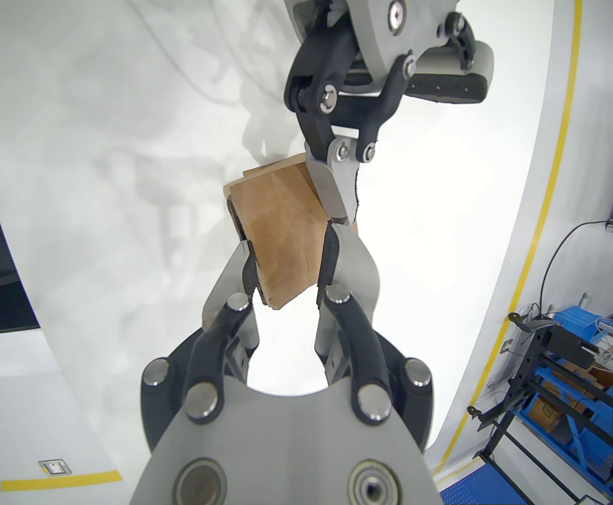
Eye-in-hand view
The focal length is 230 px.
Which is the more faraway one, point (91,168) or the carton at (278,206)? Point (91,168)
I need to know which of point (534,327) and point (78,293) is farther from the camera. Point (534,327)
What's the distance from my viewpoint to point (339,319), in metres? A rough figure will do. 0.08 m
What distance is point (304,400) from the camera at, in metres? A rough figure will do. 0.06 m
Would you say point (182,31) or point (490,403) is farther from the camera? Point (490,403)
If you measured straight from point (490,403) to the carton at (278,206) with a ruler, what would you get, in metres? A rough figure will do. 3.18 m
